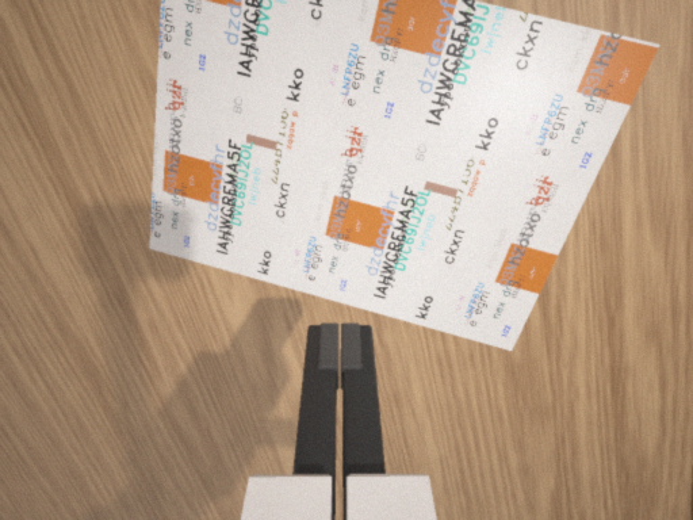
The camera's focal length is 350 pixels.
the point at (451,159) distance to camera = 22.9 cm.
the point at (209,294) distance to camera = 28.7 cm.
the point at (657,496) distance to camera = 29.2 cm.
